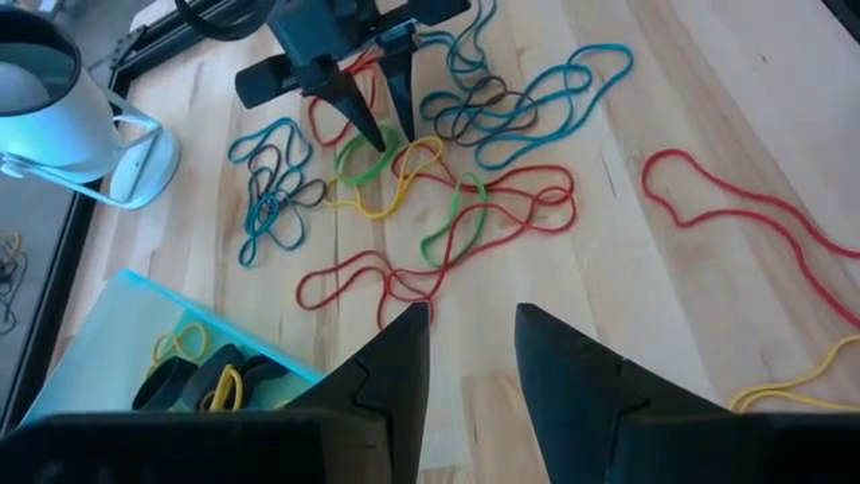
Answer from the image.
In this image, is the teal bin @ column 141, row 311 less than 200 millimetres from the tips of the fingers? No.
